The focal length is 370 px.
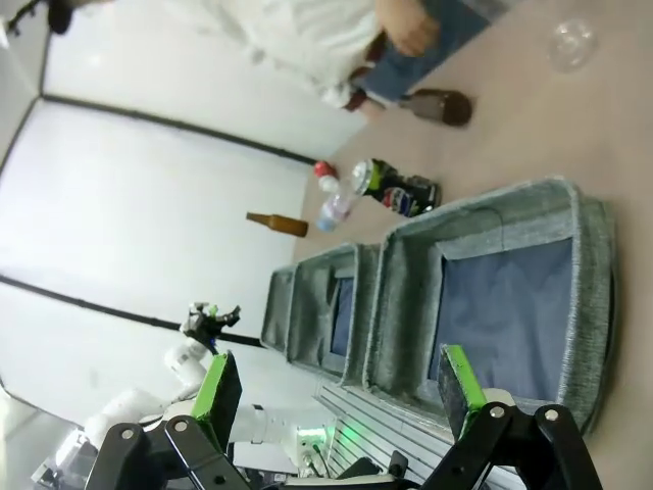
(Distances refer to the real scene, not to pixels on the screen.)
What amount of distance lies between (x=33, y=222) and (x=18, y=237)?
3.86 inches

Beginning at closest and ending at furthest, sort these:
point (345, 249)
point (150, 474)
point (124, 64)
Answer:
1. point (150, 474)
2. point (345, 249)
3. point (124, 64)

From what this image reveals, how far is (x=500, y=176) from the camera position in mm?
422

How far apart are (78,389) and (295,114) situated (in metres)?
1.693

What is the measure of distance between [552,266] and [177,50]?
154.5 cm

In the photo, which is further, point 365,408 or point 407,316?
point 365,408

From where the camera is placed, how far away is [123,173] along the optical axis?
1519mm

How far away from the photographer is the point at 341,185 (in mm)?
928

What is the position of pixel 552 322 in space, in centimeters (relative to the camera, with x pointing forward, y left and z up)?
(30.4, -20.9, -6.6)

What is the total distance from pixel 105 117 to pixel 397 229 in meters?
1.763

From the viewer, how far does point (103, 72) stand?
1.322 m

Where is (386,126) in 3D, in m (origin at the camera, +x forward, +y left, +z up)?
(0.782, -0.121, 0.280)

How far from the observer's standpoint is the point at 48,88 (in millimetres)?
1324

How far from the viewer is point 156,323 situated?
53.41 inches

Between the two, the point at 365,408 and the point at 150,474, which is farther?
the point at 365,408

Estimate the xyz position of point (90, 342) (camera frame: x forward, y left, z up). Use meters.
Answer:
(1.331, 1.038, -0.386)

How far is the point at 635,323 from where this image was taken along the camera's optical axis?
22.4 centimetres

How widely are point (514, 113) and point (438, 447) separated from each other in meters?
0.555

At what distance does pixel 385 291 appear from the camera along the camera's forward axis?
471 mm

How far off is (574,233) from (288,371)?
1479 millimetres

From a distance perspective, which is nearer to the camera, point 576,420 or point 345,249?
point 576,420

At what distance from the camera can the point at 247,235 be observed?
5.499ft

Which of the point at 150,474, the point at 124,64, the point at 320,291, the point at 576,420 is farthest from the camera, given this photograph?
the point at 124,64
